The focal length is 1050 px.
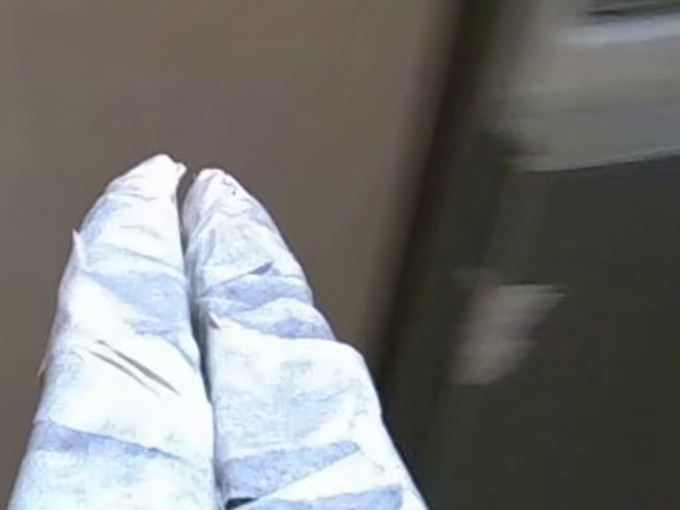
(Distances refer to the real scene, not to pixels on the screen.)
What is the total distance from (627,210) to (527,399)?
6.87 inches

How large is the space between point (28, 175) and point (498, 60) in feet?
0.90

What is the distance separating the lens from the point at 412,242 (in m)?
0.71

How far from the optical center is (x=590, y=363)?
78.0 centimetres

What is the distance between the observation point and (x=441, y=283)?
739 mm

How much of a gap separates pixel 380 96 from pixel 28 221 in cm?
21.7

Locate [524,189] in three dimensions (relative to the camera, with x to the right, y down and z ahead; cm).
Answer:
(10.9, -4.0, 70.0)

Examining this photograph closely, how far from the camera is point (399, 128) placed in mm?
641

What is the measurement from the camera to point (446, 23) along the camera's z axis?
23.80 inches

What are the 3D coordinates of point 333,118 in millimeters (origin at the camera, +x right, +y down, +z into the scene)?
(-7, -78, 622)

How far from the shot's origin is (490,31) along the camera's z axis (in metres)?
0.61

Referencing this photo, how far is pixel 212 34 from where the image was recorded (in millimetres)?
563

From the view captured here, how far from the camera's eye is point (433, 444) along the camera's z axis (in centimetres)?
85.5

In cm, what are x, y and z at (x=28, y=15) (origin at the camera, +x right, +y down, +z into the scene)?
(-15.9, -12.3, 52.1)

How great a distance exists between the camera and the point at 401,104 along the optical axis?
0.63 m
